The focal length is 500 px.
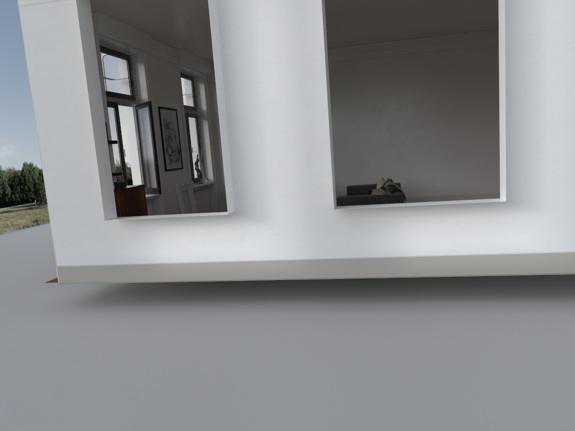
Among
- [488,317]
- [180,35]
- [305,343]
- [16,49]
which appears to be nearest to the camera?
[305,343]

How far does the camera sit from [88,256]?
677 cm

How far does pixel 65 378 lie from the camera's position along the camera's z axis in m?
4.75

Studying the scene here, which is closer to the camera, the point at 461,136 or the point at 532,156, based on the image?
the point at 532,156

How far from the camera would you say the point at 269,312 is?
6.23 m

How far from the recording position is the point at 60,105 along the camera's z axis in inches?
255

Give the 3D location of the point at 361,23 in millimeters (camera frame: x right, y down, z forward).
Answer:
(1504, -4096, 10064)

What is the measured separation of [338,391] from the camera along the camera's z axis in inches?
161

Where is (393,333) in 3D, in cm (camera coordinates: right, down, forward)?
(112, 113, 527)

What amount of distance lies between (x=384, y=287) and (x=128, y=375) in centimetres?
369

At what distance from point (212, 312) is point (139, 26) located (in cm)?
567

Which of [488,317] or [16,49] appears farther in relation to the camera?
[16,49]

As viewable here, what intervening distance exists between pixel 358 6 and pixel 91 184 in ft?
18.2

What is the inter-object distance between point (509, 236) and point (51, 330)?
5.60m

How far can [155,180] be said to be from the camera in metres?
9.50

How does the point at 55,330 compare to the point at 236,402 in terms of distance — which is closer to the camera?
the point at 236,402

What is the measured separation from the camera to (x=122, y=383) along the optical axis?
14.9 feet

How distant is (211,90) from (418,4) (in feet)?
19.7

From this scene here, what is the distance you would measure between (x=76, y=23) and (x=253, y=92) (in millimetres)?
2460

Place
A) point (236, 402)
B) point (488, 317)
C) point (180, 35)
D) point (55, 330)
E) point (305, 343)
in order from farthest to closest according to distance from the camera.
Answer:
point (180, 35), point (55, 330), point (488, 317), point (305, 343), point (236, 402)

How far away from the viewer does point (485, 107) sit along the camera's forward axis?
1184 centimetres

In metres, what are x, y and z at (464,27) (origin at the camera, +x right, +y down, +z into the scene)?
(3.93, -4.43, 11.07)

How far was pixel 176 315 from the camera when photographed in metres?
6.39
